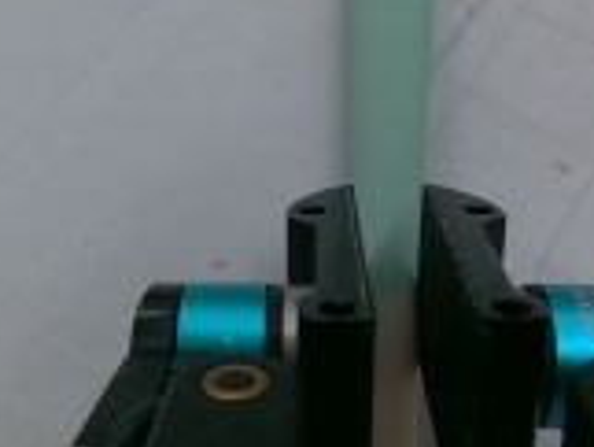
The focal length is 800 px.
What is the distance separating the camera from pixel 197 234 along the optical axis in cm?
12.4

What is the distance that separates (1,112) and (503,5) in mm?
88

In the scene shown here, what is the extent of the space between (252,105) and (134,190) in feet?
0.08

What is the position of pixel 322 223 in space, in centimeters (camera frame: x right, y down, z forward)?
(0.3, 0.0, 9.3)

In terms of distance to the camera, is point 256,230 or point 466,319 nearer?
point 466,319

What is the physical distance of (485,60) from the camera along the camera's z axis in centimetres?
13.4

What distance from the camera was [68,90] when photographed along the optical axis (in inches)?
5.39

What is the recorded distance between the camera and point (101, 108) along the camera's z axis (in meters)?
0.14

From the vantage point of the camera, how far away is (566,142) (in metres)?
0.13

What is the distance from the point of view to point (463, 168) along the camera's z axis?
0.12m

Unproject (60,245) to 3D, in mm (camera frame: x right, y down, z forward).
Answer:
(-37, 3, 125)

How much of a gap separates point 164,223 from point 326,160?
2.7 centimetres

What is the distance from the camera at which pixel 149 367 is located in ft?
0.26

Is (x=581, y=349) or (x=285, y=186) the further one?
(x=285, y=186)

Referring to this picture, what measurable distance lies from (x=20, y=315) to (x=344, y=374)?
2.52 inches

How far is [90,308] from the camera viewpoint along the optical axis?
0.395 ft

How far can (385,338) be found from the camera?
98 mm

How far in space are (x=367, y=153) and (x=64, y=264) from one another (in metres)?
0.05

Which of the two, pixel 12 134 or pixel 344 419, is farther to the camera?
pixel 12 134

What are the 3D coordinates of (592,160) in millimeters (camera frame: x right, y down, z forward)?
(46, -10, 125)
